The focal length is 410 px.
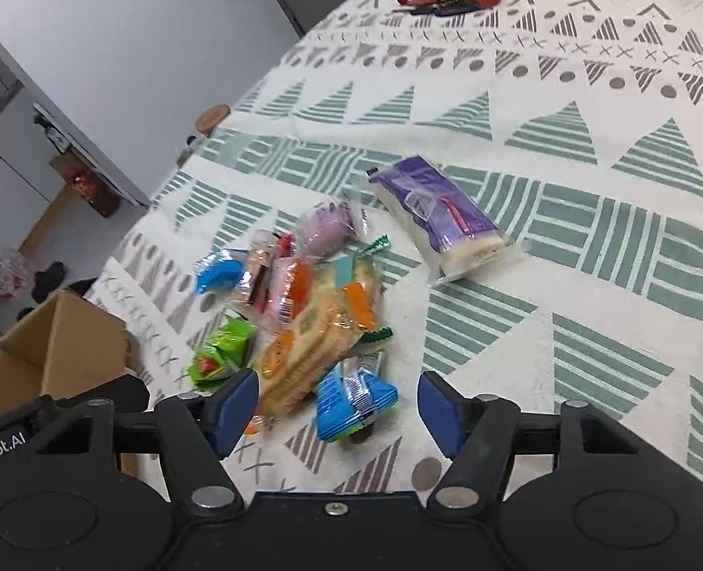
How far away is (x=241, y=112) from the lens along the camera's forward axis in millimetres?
493

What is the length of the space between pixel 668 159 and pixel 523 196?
4.30 inches

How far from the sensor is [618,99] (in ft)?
0.809

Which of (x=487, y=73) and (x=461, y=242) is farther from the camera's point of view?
(x=487, y=73)

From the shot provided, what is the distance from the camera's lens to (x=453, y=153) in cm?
29.5

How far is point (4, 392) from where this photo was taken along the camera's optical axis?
302 mm

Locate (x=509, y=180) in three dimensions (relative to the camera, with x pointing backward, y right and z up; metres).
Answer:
(-0.257, 0.106, 0.070)

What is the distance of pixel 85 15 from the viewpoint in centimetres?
88.4

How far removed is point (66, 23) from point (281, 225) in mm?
1209

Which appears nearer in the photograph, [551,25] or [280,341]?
[280,341]

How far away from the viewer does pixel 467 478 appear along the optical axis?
6.3 centimetres

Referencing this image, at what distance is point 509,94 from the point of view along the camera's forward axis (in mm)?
303

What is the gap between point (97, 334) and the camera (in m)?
0.300

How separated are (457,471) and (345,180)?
0.991ft

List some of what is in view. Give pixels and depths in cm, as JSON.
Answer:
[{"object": "box", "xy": [58, 350], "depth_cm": 25.6}]

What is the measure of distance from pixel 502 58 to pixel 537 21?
0.084 meters

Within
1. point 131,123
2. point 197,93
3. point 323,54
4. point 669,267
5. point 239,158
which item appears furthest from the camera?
point 197,93

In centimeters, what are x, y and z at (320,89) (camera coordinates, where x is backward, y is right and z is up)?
(-43.9, -3.4, 22.4)
